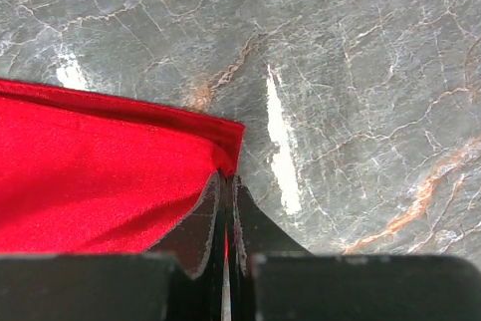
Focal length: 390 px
The arm's lateral step to align the jaws with the red cloth at x=29, y=167 is 8.3 centimeters left.
The axial distance from the jaws to the red cloth at x=29, y=167 is 1.2 centimeters.
